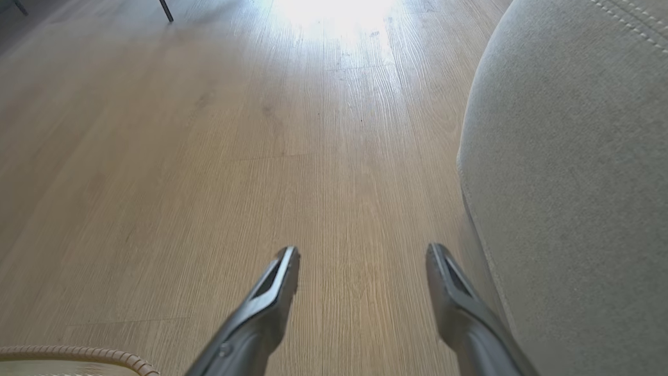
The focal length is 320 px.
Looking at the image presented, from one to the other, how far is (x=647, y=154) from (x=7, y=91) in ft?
4.54

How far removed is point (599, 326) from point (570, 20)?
184mm

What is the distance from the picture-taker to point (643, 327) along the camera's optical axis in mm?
132

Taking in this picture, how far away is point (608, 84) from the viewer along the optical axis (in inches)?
6.08

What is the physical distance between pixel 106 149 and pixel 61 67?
53.1 centimetres

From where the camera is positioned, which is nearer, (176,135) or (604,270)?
(604,270)

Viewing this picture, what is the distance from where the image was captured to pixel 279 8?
104.3cm

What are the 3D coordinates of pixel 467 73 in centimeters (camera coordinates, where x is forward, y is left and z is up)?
(68.3, -29.4, 25.3)

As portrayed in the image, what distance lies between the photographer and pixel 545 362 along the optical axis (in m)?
0.21

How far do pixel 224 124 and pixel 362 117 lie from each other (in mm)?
288

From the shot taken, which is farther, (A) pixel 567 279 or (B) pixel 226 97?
(B) pixel 226 97

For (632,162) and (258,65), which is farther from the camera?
(258,65)

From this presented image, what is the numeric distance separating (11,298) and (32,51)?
1.04 m

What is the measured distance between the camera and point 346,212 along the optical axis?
0.49 metres

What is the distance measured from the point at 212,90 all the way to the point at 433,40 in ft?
1.83

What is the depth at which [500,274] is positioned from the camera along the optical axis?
271 millimetres

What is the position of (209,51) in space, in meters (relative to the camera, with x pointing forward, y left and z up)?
(0.912, 0.342, 0.377)

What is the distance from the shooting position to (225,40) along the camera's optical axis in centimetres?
94.2

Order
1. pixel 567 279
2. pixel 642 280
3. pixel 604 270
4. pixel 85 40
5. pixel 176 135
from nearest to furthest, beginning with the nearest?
1. pixel 642 280
2. pixel 604 270
3. pixel 567 279
4. pixel 176 135
5. pixel 85 40

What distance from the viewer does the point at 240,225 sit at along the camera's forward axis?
0.51 metres

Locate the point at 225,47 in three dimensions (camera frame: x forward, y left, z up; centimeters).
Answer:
(91.0, 29.6, 38.8)

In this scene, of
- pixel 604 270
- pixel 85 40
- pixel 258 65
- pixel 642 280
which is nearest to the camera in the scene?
pixel 642 280

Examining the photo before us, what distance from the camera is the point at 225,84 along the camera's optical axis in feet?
2.59
